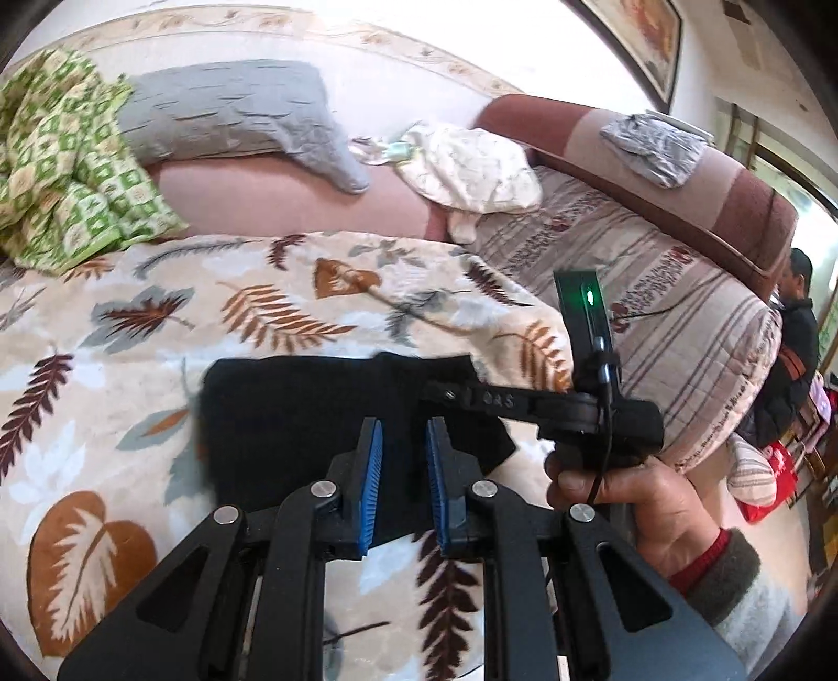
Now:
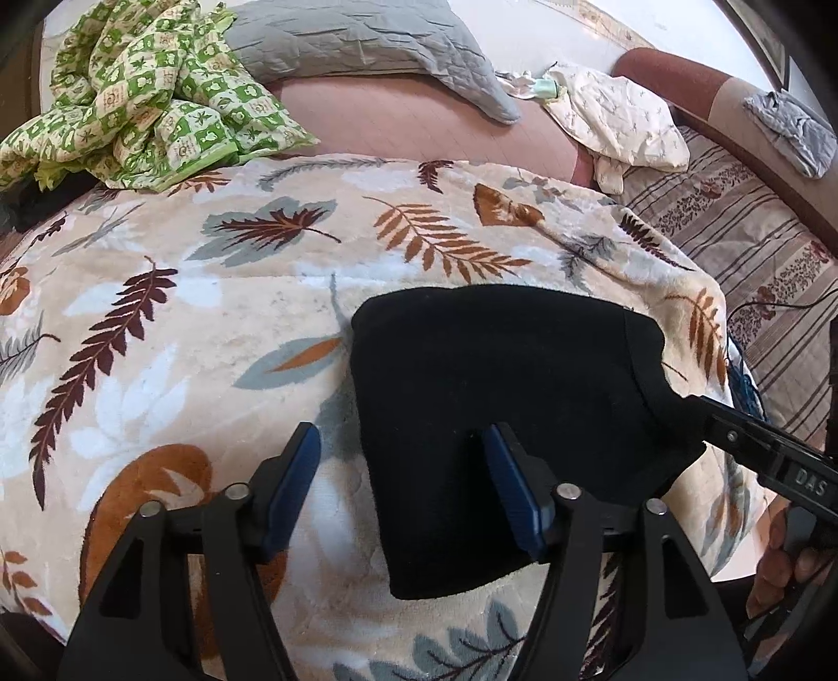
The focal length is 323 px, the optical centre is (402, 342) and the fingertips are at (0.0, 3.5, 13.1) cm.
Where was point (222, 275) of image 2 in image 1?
[105, 362]
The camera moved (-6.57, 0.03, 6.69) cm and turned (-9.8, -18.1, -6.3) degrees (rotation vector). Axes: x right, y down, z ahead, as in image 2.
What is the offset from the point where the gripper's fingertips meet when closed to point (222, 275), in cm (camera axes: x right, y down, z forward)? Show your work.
Same point in image 1: (105, 362)
Lens distortion: too large to triangulate
Estimated depth ~ 23.2 cm
Right of the camera ~ -14.7 cm
Down from the camera ~ -5.5 cm
Offset = (right, down, depth) - fingertips = (-14.7, -5.5, 23.2) - (0.0, 3.5, 13.1) = (-14.7, -9.0, 10.1) cm
Between the fingers? no
